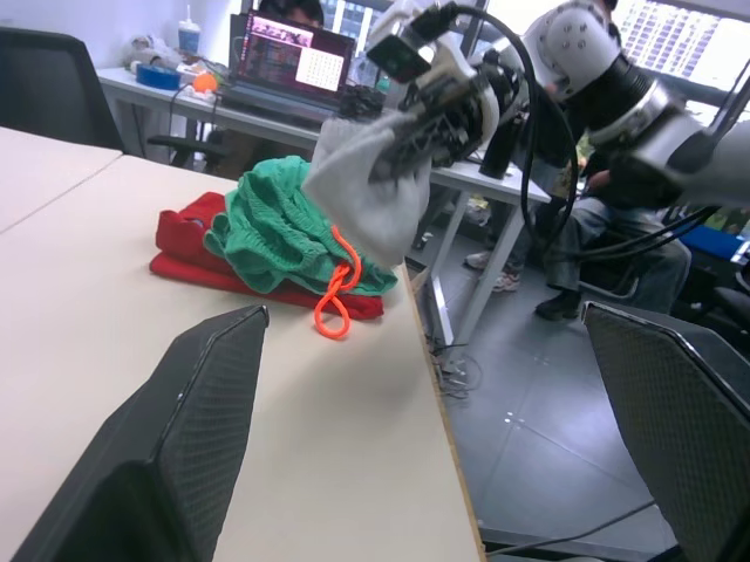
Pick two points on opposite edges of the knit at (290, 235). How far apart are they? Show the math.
Physical span: about 12.3 cm
Endpoints: (238, 188), (332, 273)
Apparent span = sqrt((332 - 238)^2 + (273 - 188)^2) = 127 px
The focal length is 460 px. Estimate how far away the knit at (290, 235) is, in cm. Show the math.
Depth = focal length * physical span / apparent span = 460 * 12.3 / 127 = 44.6 cm
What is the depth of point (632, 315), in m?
0.083
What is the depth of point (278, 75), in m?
1.297
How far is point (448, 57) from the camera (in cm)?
30.1
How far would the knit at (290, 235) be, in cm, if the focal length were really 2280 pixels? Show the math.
Depth = focal length * physical span / apparent span = 2280 * 12.3 / 127 = 220.8 cm
